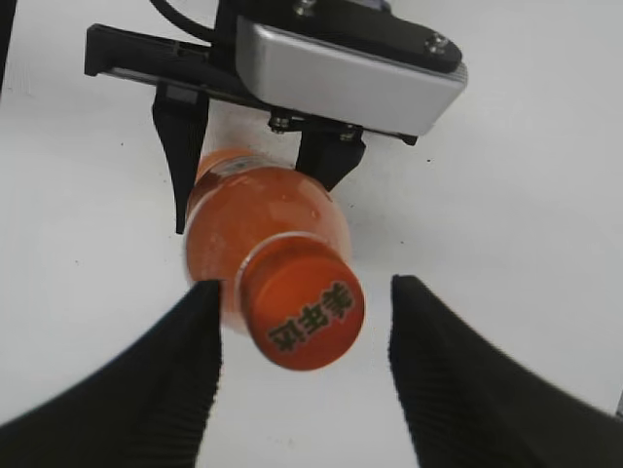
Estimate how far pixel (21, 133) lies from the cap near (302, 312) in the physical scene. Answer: 10.9 inches
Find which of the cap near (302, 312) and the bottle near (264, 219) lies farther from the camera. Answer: the bottle
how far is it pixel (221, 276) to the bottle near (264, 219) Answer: 0.8 inches
